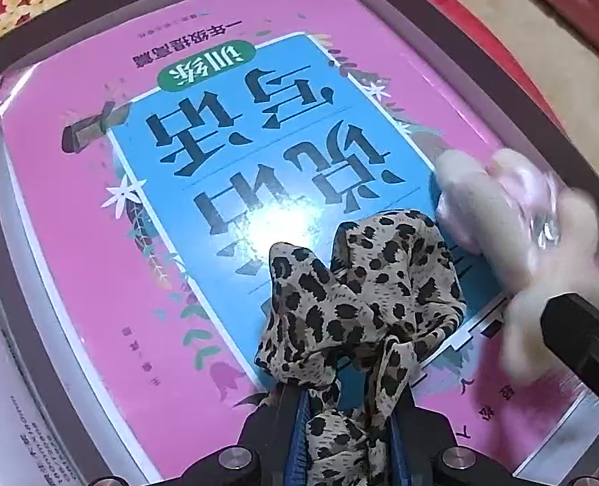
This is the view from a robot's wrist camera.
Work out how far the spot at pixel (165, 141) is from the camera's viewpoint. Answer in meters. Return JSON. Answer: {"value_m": 0.175}
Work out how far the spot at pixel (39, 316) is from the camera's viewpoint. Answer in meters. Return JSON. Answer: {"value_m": 0.134}
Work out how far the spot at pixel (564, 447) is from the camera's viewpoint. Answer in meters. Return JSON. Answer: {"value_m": 0.130}
